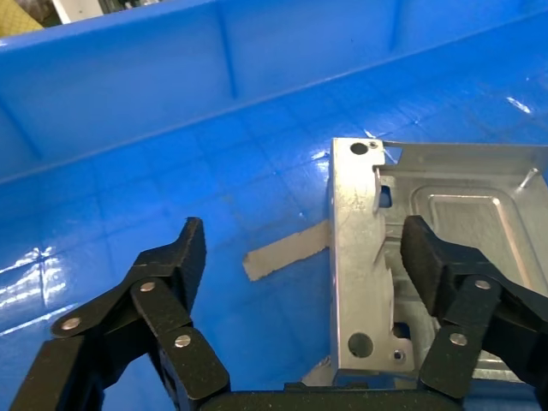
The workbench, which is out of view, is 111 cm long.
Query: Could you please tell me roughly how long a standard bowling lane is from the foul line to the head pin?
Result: About 18.3 metres (60 feet)
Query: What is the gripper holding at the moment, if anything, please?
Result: Nothing that can be seen
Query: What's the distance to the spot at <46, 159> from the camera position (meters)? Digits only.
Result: 0.277
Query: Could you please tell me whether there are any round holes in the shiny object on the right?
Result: Yes, it has round holes near its edge.
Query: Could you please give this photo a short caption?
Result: Metal part in a blue bin
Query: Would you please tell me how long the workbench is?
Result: 111 cm
